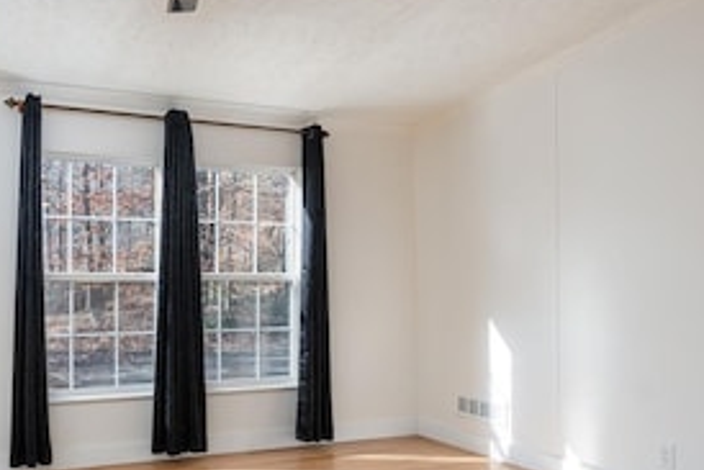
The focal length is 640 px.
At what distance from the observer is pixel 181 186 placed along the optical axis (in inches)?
171

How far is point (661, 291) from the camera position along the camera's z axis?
375cm

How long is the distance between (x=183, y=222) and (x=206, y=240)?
362 mm

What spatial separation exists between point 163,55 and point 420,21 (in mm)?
1417

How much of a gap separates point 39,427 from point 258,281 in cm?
195

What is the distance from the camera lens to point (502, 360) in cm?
467

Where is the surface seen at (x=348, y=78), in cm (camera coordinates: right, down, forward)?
(-8, -99, 437)

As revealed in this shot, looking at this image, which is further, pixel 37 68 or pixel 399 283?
pixel 399 283

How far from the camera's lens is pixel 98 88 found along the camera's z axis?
13.6 feet

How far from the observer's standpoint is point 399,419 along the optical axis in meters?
5.28

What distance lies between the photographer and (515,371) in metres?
4.56

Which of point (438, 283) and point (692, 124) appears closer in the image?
point (692, 124)

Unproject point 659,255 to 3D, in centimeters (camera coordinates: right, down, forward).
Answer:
(153, 14, 377)

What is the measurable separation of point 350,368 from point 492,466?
125 cm

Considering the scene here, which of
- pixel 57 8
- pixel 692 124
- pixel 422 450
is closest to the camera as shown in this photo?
pixel 57 8

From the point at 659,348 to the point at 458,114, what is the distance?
2.23 m

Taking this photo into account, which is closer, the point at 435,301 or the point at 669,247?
the point at 669,247

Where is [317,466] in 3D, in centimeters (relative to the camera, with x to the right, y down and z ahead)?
(-25, 156, 420)

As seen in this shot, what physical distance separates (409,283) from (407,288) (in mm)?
51

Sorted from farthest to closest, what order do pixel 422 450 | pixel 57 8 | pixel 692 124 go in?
pixel 422 450
pixel 692 124
pixel 57 8

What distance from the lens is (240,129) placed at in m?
4.83

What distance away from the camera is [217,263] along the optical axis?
470 cm

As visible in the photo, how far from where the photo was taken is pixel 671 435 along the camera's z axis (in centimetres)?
364
